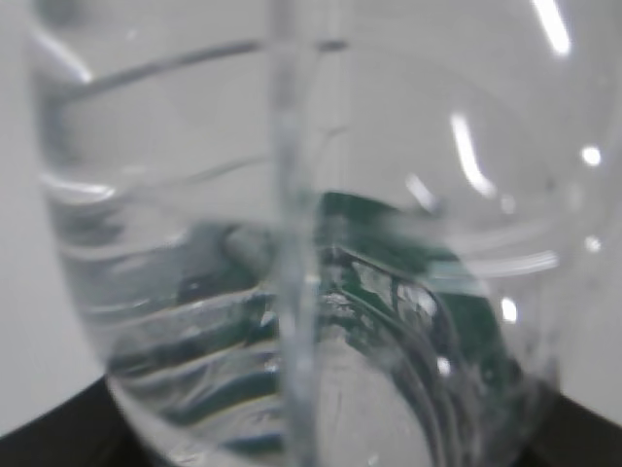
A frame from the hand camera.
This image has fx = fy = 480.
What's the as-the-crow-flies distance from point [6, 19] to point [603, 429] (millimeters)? 368
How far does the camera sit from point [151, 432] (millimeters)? 75
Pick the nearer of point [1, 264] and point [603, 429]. point [603, 429]
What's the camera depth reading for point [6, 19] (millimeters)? 304
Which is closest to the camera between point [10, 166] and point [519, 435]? point [519, 435]
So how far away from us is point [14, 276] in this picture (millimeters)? 318
